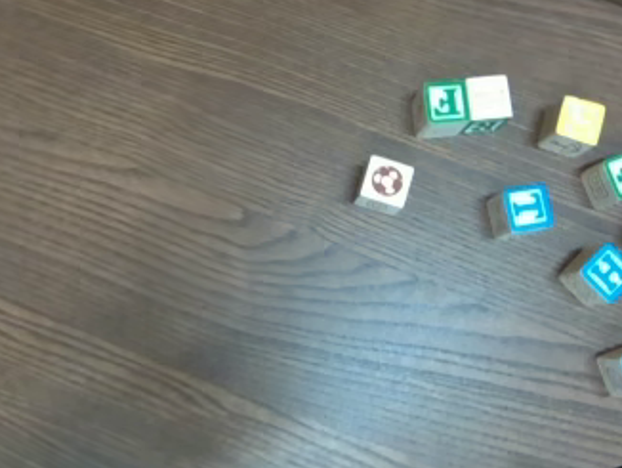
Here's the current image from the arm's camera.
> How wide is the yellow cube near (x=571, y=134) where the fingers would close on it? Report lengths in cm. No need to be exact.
4 centimetres.
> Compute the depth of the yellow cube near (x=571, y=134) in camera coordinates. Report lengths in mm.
429 millimetres.
